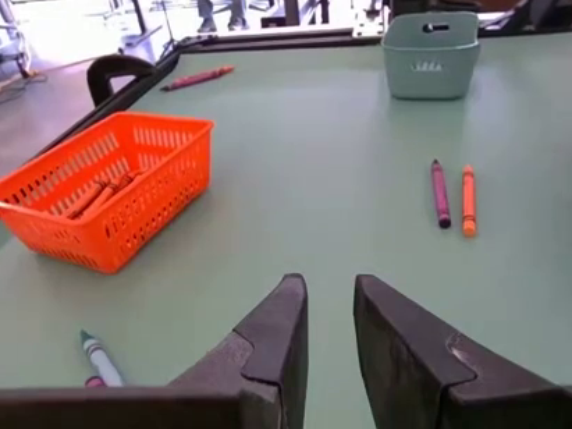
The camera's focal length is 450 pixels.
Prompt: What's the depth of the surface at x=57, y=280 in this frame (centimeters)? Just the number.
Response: 35

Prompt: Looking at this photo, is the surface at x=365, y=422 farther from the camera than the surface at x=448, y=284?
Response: nope

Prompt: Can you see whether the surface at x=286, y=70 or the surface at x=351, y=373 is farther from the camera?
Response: surface at x=286, y=70

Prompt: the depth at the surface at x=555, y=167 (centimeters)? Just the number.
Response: 39

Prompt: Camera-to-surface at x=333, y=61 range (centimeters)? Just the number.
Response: 71

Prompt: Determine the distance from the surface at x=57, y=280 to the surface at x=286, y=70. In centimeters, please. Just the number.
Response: 49

